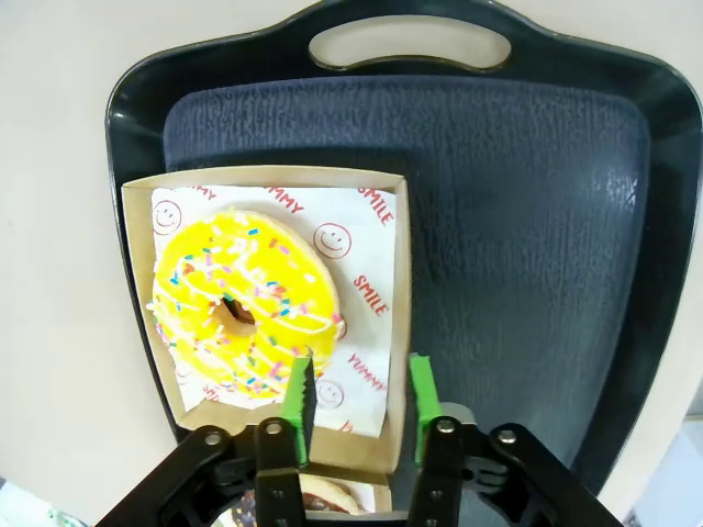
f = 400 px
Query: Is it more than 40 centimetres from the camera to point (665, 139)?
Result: No.
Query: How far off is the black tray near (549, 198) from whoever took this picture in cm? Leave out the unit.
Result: 17.1
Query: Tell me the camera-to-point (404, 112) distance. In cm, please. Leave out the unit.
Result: 16.5
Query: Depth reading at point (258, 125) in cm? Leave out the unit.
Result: 17.3
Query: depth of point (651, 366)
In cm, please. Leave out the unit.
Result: 17.3
